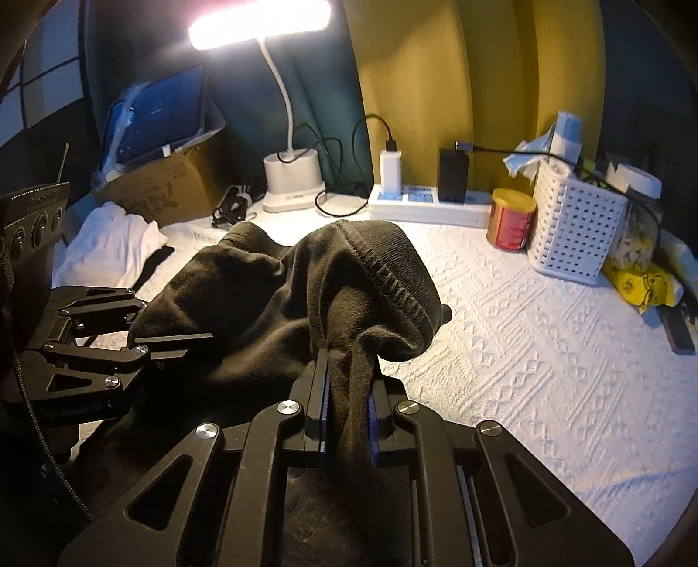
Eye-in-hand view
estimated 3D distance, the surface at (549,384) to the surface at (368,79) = 15.7 in
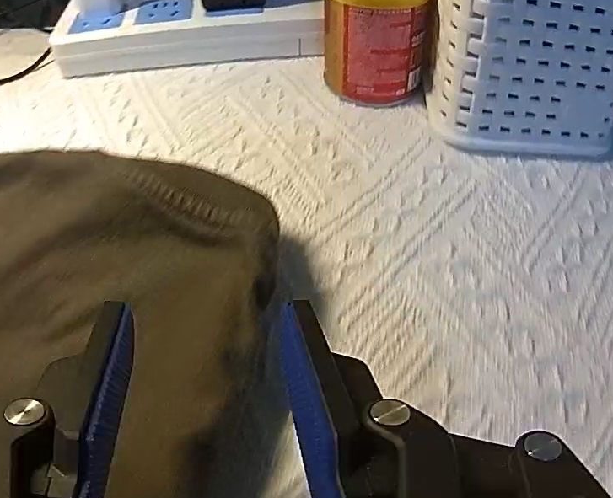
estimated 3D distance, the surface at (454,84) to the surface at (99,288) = 6.7 in
